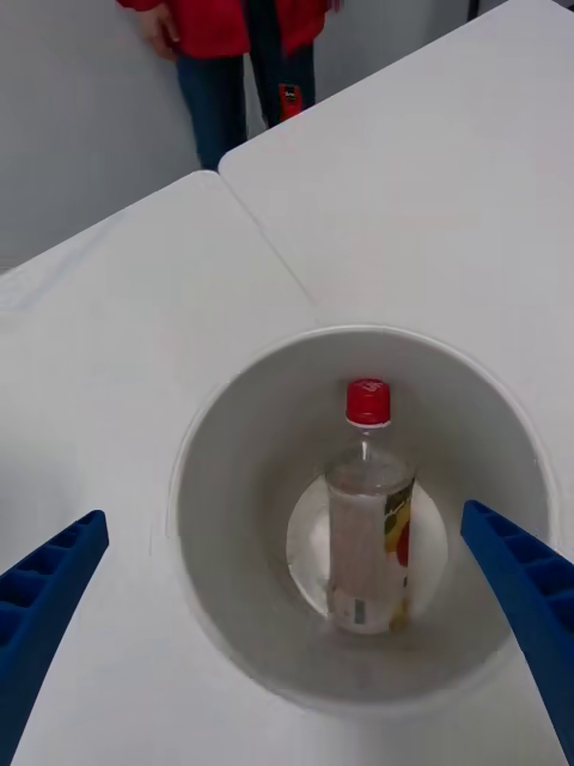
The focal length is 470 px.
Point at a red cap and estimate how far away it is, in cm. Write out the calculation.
Location: (365, 400)
Opposite edges: (368, 378), (368, 425)
Apparent span = 425 − 378 = 47 px
Real span ≈ 3.2 cm
Depth = focal length × real span ÷ apparent span = 470 × 3.2 ÷ 47 = 32.0 cm
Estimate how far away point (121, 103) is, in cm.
120.5
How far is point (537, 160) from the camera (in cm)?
60.5
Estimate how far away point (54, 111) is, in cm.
112.1
